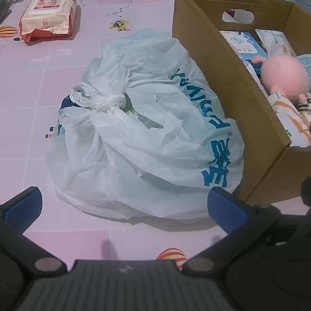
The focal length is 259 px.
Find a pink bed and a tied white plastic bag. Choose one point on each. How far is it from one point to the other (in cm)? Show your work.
Pink bed: pixel (1, 107), depth ≈ 36.2 cm
Tied white plastic bag: pixel (144, 128), depth ≈ 22.2 cm
Gap in the image plane ≈ 20.6 cm
Depth gap = 36.2 − 22.2 = 14.0 cm
Distance = √(gap in the image plane² + depth gap²) = √(20.6² + 14.0²) = 24.9 cm
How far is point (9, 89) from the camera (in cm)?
39.1
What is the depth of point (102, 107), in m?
0.244
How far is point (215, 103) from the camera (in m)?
0.253
